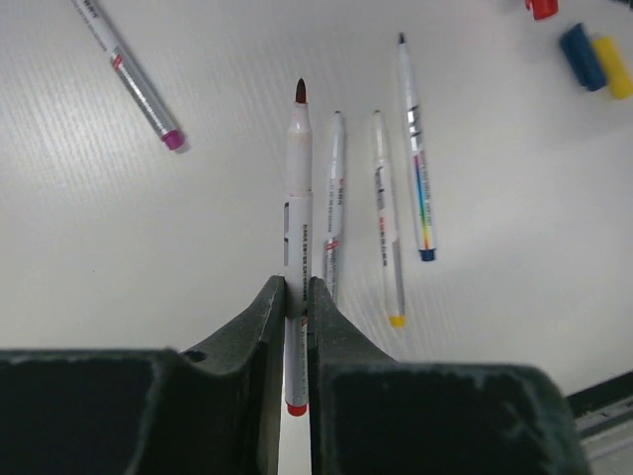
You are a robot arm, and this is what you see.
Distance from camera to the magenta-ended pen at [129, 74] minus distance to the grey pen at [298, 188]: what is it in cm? approx. 7.6 centimeters
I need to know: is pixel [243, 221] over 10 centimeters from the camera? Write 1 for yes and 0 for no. 1
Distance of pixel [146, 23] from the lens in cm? approx. 20.9 centimeters
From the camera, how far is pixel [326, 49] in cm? approx. 22.2 centimeters
